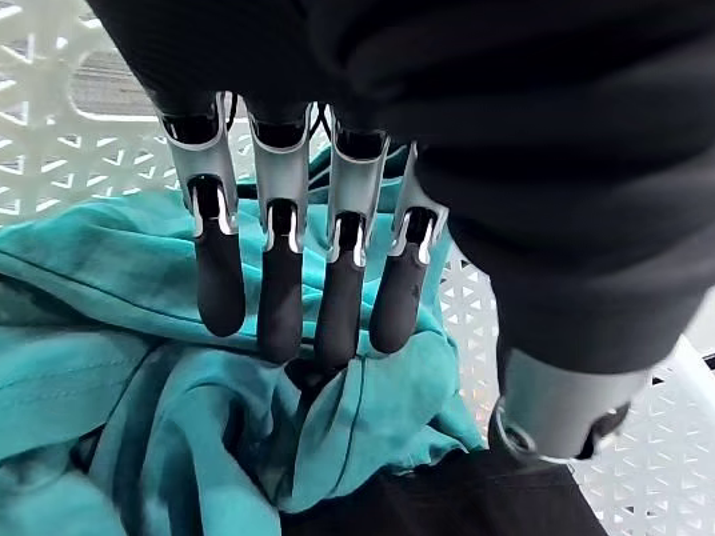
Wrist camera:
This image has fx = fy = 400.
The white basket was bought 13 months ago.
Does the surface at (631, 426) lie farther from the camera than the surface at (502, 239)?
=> yep
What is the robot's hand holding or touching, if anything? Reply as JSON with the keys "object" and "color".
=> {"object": "cloth", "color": "teal"}
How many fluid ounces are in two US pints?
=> There are 32 US fluid ounces in two US pints.
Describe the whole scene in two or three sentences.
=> A robotic hand with black fingertips and silver finger segments reaches down over a crumpled teal cloth. The cloth lies in a white plastic basket with a pattern of small holes, and some black fabric is next to it.
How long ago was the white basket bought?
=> The white basket was bought 13 months ago.
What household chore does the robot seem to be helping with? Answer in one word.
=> Laundry
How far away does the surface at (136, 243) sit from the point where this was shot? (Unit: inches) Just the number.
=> 6.1
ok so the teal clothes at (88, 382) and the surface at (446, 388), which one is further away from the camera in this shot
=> surface at (446, 388)
